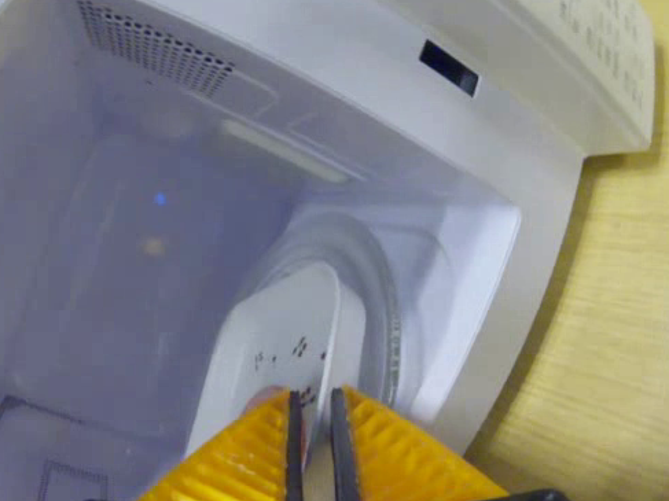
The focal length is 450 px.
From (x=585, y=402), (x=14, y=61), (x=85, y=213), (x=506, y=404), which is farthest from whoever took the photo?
(x=85, y=213)

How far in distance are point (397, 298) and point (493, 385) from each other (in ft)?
0.188

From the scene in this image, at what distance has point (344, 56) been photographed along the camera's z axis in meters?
0.109

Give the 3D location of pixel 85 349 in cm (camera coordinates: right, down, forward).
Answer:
(-19.4, 9.3, 30.2)

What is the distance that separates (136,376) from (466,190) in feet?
0.999

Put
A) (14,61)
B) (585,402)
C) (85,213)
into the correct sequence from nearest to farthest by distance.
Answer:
1. (14,61)
2. (585,402)
3. (85,213)

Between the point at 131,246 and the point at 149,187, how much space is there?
0.172ft

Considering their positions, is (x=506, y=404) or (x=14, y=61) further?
(x=506, y=404)

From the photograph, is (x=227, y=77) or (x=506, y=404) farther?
(x=506, y=404)

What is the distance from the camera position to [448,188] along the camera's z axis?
0.158 metres

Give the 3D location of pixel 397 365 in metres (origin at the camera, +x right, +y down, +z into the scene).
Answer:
(0.025, 0.050, 0.162)

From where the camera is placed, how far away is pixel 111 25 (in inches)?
4.06

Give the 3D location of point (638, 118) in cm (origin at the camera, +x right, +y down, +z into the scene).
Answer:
(11.3, -5.1, 12.6)

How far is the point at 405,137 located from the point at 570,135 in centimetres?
7.8

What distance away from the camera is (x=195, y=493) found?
7.8 cm

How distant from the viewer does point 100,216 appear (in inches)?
11.50

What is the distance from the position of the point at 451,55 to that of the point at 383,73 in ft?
0.094

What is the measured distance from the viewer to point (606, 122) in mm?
131

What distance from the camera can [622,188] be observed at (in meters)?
0.157

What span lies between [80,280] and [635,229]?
0.346 meters

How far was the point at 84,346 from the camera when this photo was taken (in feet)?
0.987

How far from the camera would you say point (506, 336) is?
0.493 ft

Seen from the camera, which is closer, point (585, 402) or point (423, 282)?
point (585, 402)
